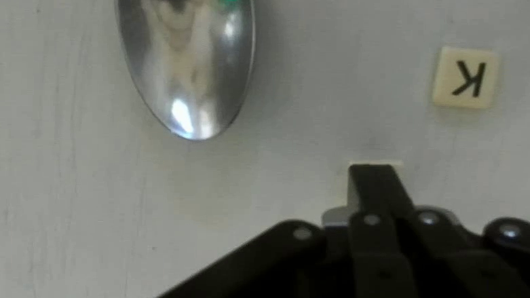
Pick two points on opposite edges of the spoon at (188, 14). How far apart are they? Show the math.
True size: about 3.9 cm
Opposite edges: (117, 14), (254, 14)
Size in the image = 254 - 117 = 137 px
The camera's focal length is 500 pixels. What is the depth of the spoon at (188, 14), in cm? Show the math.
Depth = focal length * true size / size in the image = 500 * 3.9 / 137 = 14.2 cm
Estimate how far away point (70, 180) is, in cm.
17.6
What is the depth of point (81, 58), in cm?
16.1
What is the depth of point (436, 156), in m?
0.171
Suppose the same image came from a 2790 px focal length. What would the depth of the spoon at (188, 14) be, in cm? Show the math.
Depth = focal length * true size / size in the image = 2790 * 3.9 / 137 = 79.4 cm
